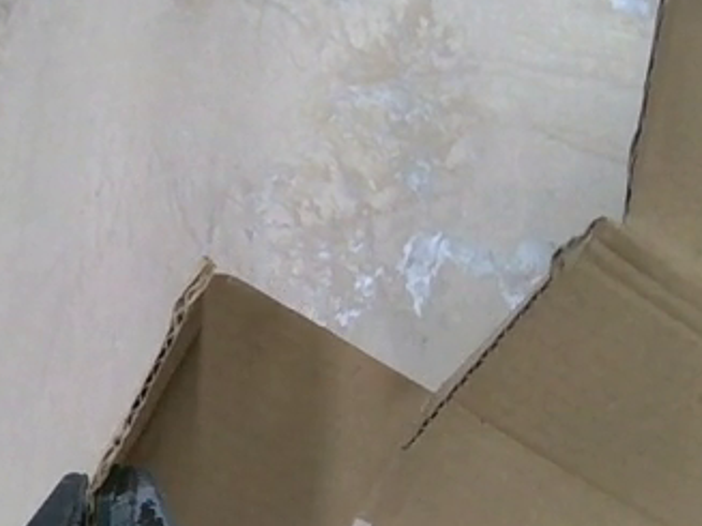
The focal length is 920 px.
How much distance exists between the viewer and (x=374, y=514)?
0.195 meters

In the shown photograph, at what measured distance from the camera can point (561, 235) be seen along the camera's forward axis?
361 millimetres

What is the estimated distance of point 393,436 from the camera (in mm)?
197

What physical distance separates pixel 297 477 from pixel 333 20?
0.919ft

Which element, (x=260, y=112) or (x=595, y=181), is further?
(x=260, y=112)

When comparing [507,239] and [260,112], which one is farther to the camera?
[260,112]

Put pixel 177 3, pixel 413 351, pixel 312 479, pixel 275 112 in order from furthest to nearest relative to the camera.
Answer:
pixel 177 3
pixel 275 112
pixel 413 351
pixel 312 479

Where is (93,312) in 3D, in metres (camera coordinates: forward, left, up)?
(0.405, 0.117, -0.022)

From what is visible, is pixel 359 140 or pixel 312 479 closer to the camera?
pixel 312 479

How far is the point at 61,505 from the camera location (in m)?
0.126

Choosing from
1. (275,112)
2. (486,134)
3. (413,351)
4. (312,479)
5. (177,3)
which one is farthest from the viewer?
(177,3)

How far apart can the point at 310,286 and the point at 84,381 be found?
0.358 ft

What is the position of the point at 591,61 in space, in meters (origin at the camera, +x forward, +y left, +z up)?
(0.383, -0.088, 0.076)

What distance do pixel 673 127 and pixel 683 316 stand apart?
3.8 cm

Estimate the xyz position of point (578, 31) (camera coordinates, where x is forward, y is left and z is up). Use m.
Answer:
(0.389, -0.085, 0.089)

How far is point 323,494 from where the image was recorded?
7.51 inches

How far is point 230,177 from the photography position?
1.345ft

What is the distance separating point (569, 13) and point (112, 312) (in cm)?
22.3

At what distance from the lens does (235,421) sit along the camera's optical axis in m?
0.182

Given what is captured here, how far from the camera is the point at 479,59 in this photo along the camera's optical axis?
0.396 meters

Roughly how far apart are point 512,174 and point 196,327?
221mm

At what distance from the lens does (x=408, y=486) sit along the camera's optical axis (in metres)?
0.197
